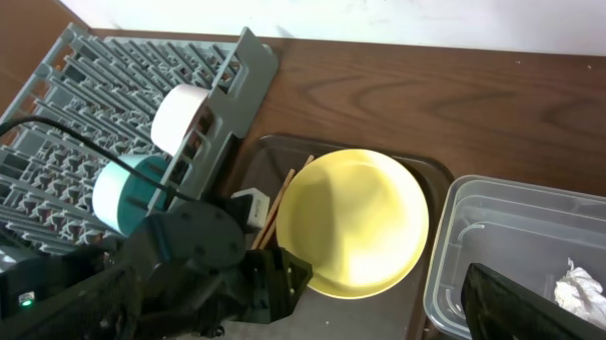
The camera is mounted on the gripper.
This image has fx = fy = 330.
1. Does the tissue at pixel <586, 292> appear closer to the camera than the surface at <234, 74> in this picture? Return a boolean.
True
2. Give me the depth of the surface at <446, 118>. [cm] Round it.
43
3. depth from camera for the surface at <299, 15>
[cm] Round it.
53
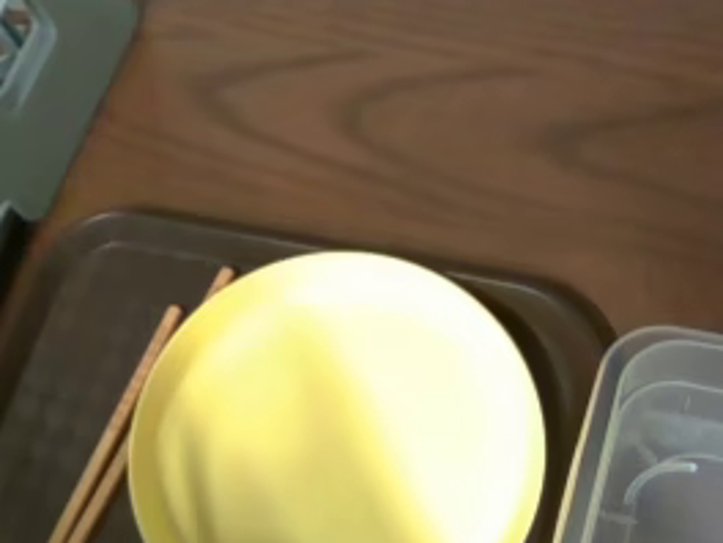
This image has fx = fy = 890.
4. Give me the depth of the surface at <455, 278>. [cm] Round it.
44
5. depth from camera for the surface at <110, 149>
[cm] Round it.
52
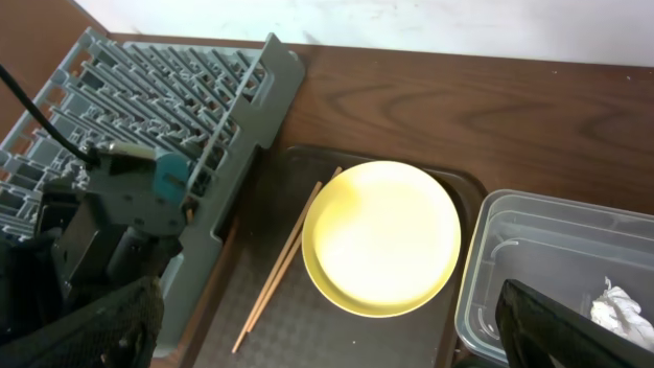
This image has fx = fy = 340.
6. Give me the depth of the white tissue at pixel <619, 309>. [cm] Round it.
29
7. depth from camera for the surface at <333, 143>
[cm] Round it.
49
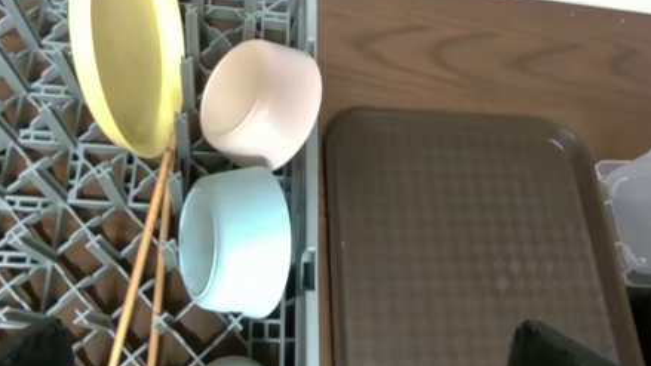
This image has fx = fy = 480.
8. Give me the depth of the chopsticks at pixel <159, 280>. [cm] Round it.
39
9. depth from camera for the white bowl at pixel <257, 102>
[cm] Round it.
37
